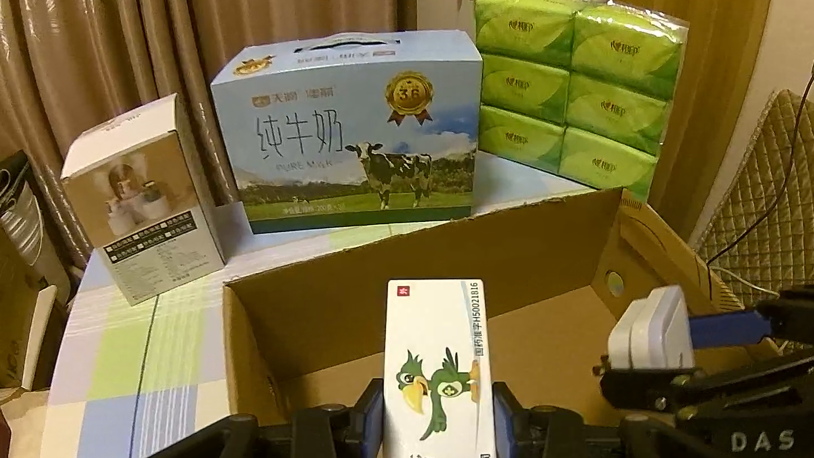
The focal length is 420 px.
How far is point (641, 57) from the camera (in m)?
0.389
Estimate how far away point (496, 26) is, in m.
0.458
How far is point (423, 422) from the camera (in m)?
0.135
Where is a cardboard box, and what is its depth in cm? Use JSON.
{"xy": [133, 174], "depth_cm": 31.1}
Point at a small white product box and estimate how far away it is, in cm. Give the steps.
Pixel: (438, 383)
Opposite edges: (384, 393), (491, 392)
Size in pixels = sqrt((491 - 384)**2 + (393 - 392)**2) = 107 px
Real size ~ 3.7 cm
Distance from the camera = focal length * real size / size in pixels = 420 * 3.7 / 107 = 14.5 cm
